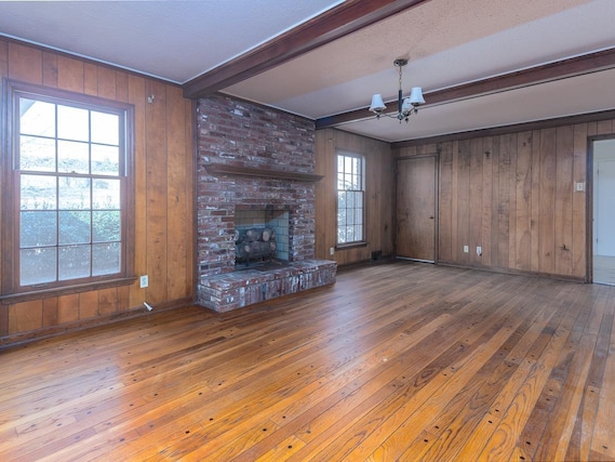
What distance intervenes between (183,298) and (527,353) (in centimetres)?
340

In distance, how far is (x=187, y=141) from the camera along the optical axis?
390cm

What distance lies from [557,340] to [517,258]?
3.20 meters

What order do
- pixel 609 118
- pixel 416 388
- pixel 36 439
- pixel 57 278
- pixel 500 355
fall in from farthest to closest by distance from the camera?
1. pixel 609 118
2. pixel 57 278
3. pixel 500 355
4. pixel 416 388
5. pixel 36 439

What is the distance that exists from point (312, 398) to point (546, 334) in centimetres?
224

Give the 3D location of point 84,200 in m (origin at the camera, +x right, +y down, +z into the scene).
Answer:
(-2.07, -0.28, 3.27)

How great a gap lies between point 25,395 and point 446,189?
6369 millimetres

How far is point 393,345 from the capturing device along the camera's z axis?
2733 millimetres

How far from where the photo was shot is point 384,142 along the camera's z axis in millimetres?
6913

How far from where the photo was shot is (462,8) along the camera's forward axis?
7.50 ft

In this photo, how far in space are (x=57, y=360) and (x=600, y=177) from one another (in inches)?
379

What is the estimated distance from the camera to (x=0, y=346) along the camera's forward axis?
283 cm

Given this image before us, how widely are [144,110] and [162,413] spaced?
2.91m

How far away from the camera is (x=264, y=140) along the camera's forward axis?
4578 mm

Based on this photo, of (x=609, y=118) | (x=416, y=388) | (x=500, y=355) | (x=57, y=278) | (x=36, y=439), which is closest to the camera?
(x=36, y=439)

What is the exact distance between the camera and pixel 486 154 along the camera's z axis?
589cm

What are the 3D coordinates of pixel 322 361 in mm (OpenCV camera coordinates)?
(114, 949, 2480)

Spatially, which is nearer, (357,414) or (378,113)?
(357,414)

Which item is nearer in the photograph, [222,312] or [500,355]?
[500,355]

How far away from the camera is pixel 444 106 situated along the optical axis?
452 cm

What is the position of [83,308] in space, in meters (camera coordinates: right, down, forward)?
(-2.07, 0.72, 3.25)

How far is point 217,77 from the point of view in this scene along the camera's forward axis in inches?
133

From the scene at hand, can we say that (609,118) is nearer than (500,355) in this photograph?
No
